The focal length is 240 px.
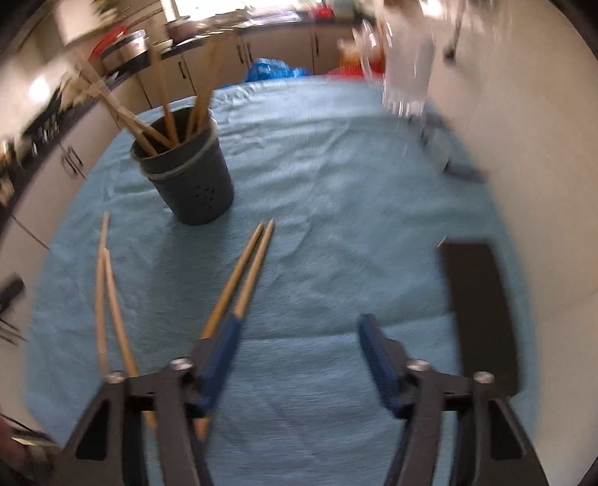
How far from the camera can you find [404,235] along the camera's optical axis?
0.711 ft

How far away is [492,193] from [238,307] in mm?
341

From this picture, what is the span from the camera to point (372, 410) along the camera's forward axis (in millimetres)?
139

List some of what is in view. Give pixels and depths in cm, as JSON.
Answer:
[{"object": "black phone", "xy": [481, 305], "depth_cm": 16.4}, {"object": "dark holder", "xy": [190, 181], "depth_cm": 18.7}]

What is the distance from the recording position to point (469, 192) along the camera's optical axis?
24.3cm

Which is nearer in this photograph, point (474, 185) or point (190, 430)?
point (190, 430)

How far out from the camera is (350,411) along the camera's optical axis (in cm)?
14.1

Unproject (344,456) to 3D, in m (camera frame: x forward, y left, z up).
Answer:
(0.121, -0.034, -0.156)

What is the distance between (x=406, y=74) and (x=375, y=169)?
20.6 centimetres

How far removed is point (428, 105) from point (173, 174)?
0.460m

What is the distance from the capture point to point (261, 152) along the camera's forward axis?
0.293 meters

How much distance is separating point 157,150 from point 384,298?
9.91 inches

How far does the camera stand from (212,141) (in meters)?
0.180

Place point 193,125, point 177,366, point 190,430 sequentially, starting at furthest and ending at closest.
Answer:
point 193,125
point 177,366
point 190,430

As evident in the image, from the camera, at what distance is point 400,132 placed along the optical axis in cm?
30.8

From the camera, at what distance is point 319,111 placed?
345 mm

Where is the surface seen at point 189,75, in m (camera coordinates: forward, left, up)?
(1.059, 0.648, 1.012)

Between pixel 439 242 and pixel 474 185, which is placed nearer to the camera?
pixel 439 242
